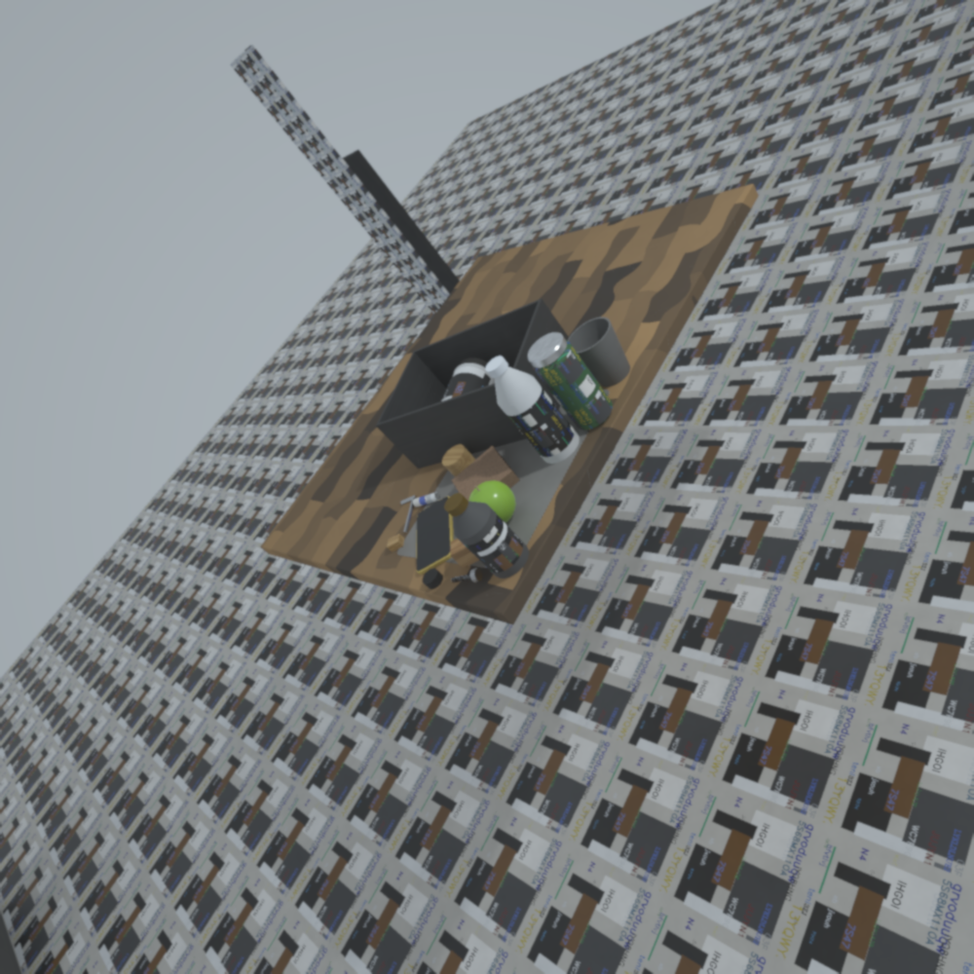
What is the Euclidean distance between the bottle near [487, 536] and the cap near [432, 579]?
0.17 m
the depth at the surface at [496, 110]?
6.46 m
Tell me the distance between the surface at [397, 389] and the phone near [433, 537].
0.33 m
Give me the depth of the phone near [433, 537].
1.20 m
